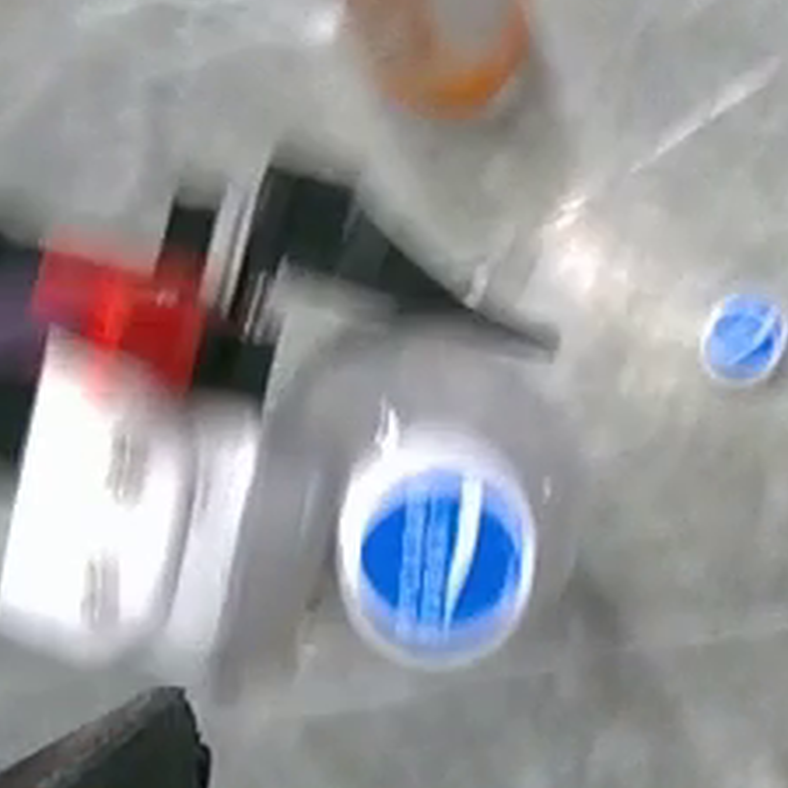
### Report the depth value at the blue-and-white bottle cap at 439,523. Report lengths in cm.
approx. 20.4 centimetres

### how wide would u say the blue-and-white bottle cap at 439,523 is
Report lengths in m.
approx. 0.029 metres

